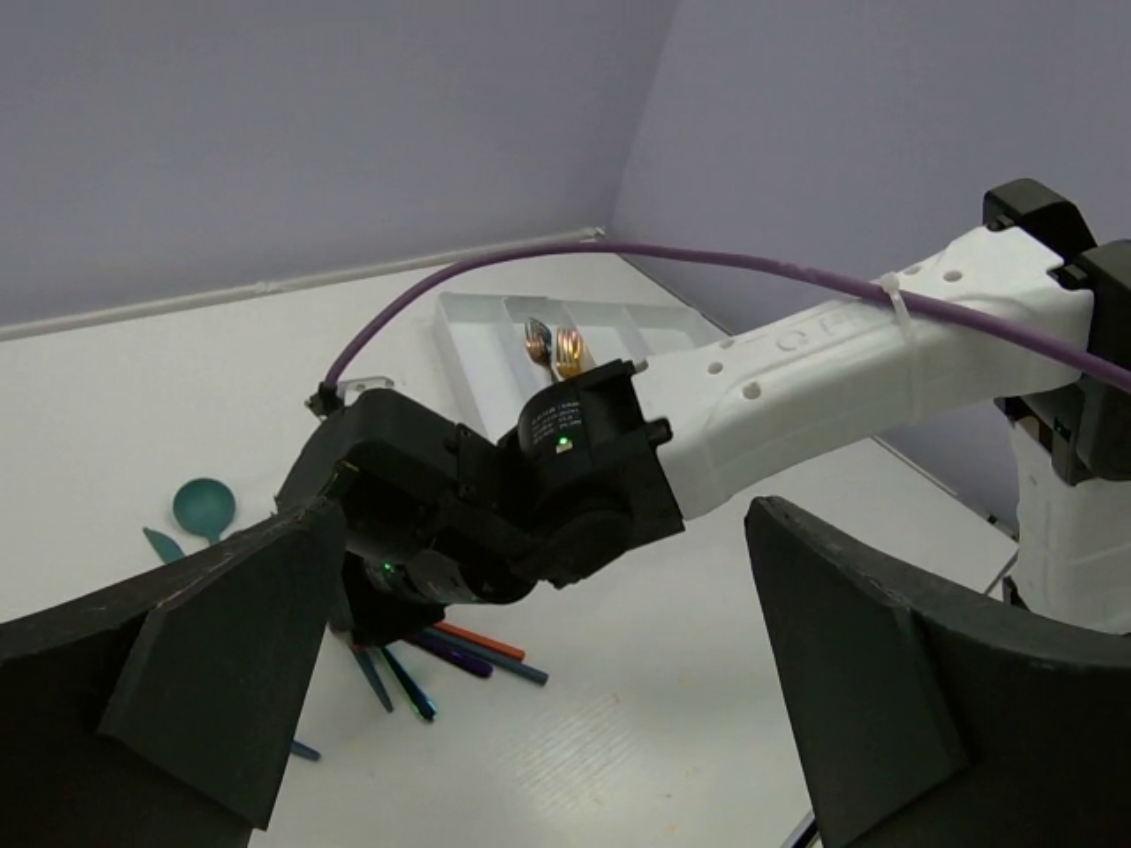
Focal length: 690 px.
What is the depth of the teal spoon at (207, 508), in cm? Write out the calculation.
Actual span ~ 4.5 cm
Edge pixels: (177, 492), (230, 521)
Apparent span = sqrt((230 - 177)**2 + (521 - 492)**2) = 60 px
Depth = focal length * actual span / apparent span = 690 * 4.5 / 60 = 51.8 cm
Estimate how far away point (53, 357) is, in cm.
59.1
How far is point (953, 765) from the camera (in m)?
0.07
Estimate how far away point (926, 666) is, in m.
0.07
